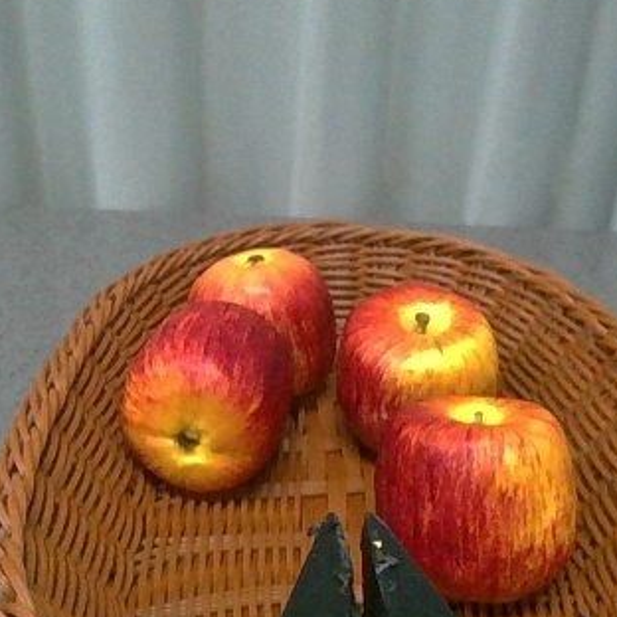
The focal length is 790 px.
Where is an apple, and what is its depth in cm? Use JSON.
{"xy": [473, 469], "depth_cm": 24.0}
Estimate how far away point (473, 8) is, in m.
0.579
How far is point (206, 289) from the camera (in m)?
0.353
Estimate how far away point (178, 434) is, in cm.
29.8
